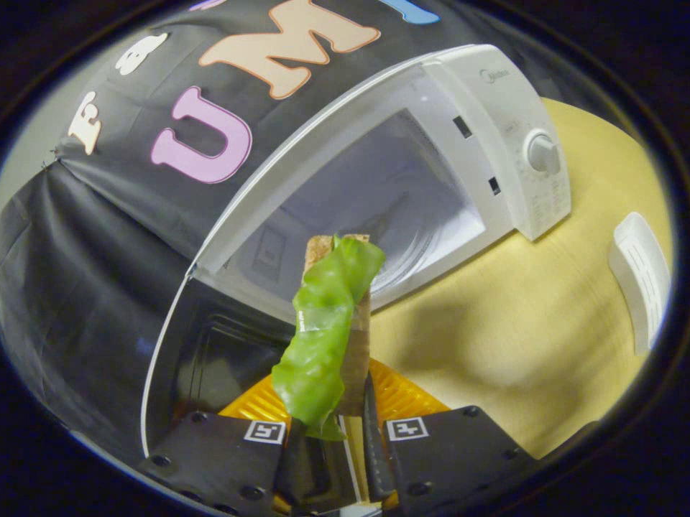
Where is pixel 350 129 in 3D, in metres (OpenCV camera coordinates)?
(0.006, -0.108, 0.146)

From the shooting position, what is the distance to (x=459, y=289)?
0.898 ft

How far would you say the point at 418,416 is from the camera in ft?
0.21

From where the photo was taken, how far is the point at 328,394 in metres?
0.08

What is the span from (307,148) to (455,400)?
12.22 inches

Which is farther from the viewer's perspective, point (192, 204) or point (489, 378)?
point (192, 204)

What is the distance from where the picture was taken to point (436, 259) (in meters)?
0.28

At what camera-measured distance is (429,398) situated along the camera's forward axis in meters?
0.08

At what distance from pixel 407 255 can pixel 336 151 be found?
201 millimetres

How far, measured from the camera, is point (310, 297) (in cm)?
10.7

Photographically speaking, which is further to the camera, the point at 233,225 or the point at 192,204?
the point at 192,204

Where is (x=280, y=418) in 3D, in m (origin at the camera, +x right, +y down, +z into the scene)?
(-0.025, 0.074, 0.069)

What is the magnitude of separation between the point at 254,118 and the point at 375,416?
2.112 feet

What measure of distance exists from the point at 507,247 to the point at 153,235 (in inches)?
40.26

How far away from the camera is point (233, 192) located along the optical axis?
0.61m

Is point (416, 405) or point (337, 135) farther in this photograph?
point (337, 135)

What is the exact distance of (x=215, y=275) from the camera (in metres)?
0.25

